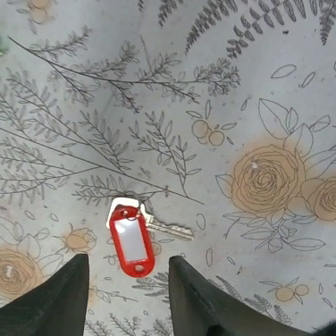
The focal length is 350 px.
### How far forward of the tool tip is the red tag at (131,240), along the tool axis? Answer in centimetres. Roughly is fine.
5

